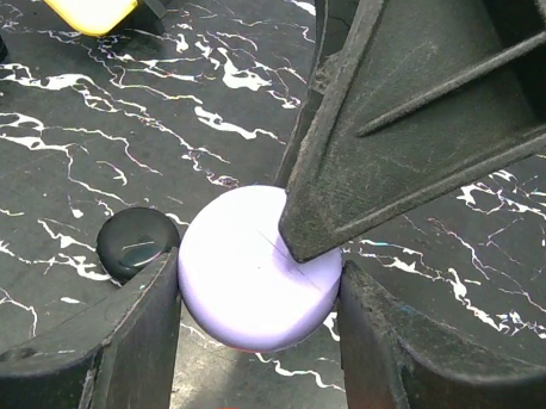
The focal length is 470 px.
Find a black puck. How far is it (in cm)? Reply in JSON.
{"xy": [137, 234], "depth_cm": 27.4}
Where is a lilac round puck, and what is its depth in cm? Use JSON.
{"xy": [256, 299], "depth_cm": 13.1}
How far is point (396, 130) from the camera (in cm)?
12.4
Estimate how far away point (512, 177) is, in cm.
37.4
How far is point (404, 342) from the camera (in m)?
0.08
